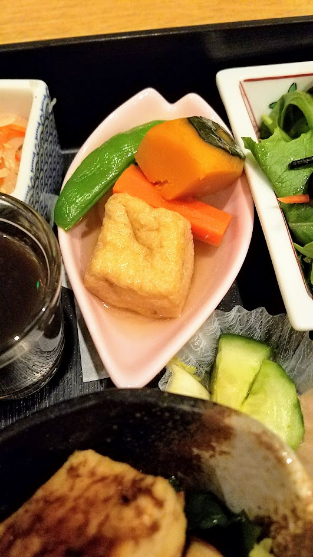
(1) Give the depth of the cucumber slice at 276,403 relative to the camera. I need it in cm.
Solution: about 31.3 cm
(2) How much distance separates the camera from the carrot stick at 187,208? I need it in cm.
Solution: about 34.6 cm
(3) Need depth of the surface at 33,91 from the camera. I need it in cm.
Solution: about 34.7 cm
